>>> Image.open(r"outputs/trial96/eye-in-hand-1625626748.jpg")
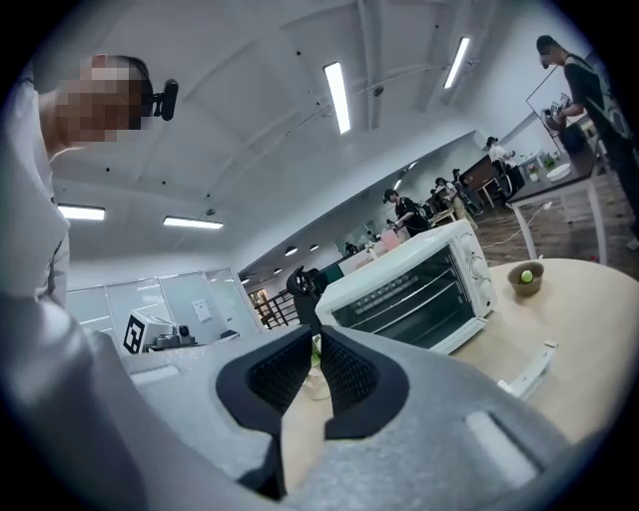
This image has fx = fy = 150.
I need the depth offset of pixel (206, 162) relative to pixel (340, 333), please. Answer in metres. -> It's 2.13m farther away.
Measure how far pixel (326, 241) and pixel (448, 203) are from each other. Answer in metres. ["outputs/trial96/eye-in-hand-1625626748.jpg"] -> Roughly 3.51m.
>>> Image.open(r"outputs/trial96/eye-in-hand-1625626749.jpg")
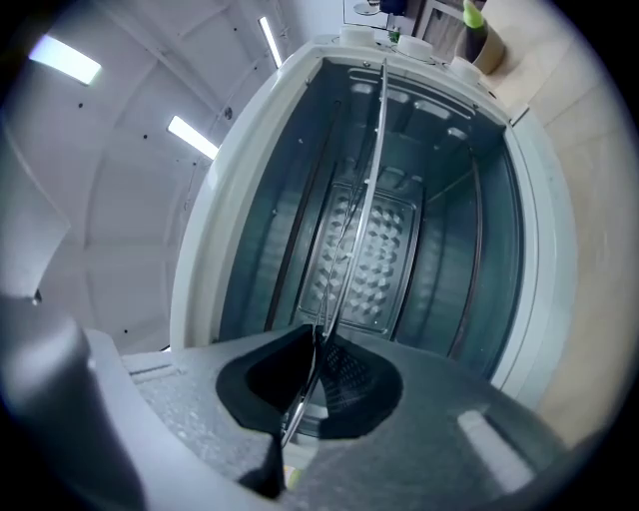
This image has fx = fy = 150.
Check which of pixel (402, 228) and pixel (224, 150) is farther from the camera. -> I think pixel (402, 228).
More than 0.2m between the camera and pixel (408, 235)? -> yep
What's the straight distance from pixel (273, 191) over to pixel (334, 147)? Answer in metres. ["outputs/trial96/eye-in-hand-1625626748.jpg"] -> roughly 1.90m
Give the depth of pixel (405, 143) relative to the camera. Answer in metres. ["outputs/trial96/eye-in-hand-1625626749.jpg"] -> 0.17m, roughly.
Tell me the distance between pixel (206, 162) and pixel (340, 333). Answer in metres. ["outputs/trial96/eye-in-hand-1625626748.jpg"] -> Best guess: 3.47m.
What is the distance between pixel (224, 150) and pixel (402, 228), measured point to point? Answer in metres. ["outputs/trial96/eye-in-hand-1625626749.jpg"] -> About 0.33m, straight-line.
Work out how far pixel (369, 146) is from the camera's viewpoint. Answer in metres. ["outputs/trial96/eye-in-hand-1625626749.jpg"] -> It's about 0.20m away.
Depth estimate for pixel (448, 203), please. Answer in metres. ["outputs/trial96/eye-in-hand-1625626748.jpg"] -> 2.85m, roughly.
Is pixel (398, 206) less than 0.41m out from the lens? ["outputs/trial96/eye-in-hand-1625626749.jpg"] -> yep
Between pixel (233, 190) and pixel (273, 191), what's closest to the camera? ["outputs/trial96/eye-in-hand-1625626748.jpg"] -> I'd say pixel (233, 190).
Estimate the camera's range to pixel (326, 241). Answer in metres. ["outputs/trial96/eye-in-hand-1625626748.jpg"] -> It's about 4.75m away.
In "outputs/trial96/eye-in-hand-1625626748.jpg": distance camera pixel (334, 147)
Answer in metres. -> Close to 3.23m.
